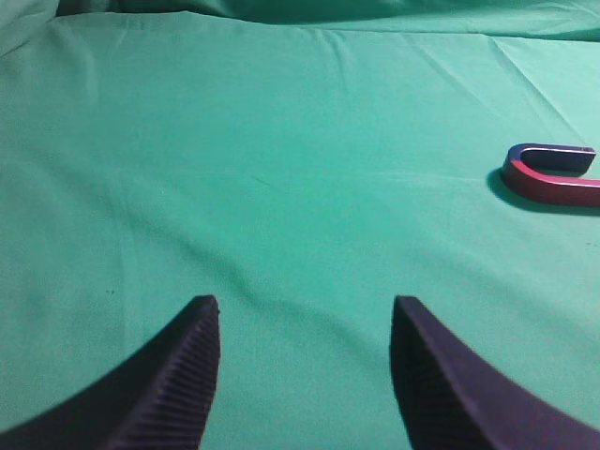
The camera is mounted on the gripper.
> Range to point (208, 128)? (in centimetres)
38.3
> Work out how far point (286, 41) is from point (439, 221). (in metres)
0.325
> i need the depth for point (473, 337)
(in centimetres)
23.6
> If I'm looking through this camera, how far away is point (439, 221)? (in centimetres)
30.5
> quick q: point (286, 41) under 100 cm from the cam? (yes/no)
Yes
